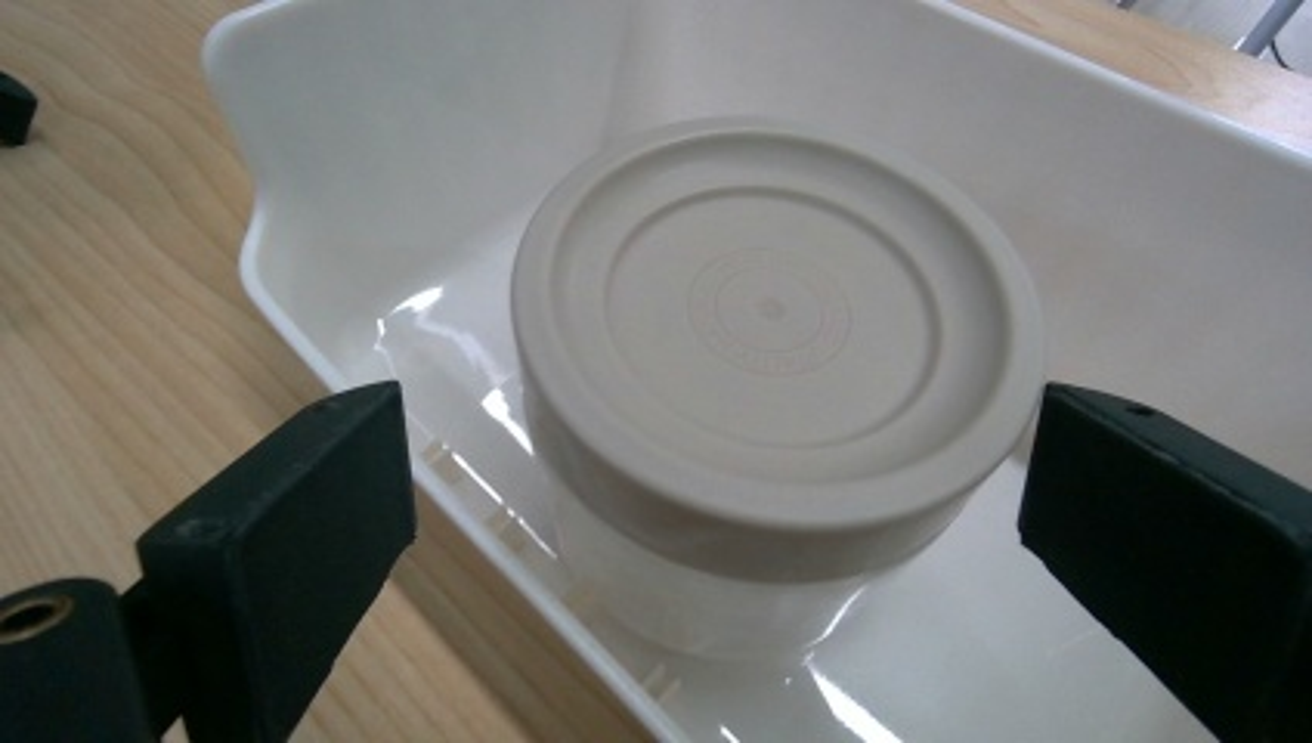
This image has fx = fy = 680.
width of the round white plastic lid in scene: 7.5 centimetres
